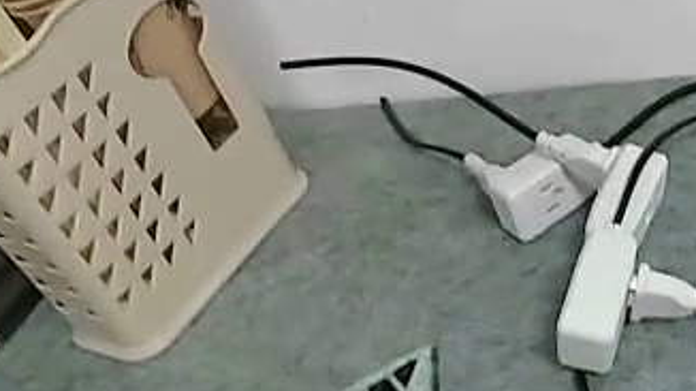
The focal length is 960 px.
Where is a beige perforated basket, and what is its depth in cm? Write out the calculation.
Position in the image: (77, 165)
Opposite edges: (29, 42), (188, 322)
Size in pixels = √((188 - 29)² + (322 - 42)²) = 322 px
True size ≈ 15.0 cm
Depth = focal length × true size / size in pixels = 960 × 15.0 / 322 = 44.7 cm
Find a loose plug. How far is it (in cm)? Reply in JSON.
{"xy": [526, 193], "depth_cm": 42.5}
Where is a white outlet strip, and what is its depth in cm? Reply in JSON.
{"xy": [609, 259], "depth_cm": 35.8}
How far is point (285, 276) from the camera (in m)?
0.48
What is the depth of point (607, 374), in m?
0.36
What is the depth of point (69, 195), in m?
0.41
